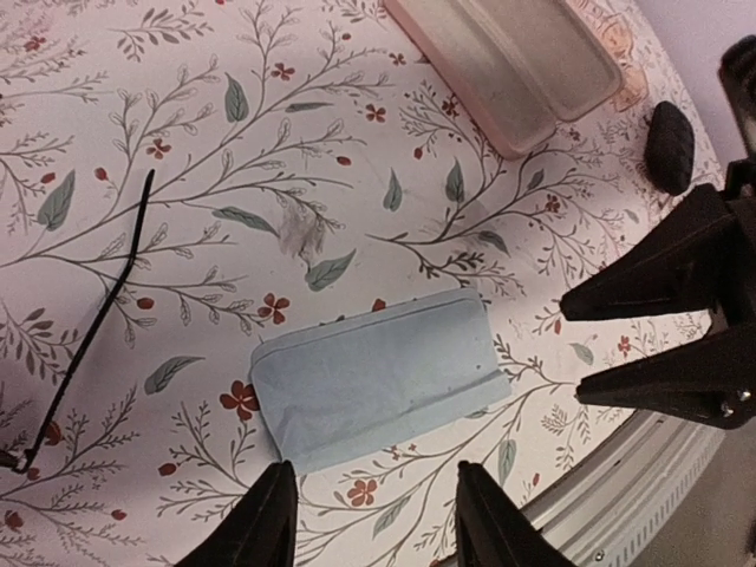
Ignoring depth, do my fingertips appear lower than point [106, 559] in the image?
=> No
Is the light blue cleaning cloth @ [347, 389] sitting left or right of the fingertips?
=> Left
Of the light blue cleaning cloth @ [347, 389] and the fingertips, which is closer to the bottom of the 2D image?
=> The fingertips
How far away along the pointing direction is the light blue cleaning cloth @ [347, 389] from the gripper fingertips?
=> 3.4 inches
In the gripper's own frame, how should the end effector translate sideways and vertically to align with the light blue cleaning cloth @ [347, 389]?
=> Left 0.5 inches, then down 1.7 inches
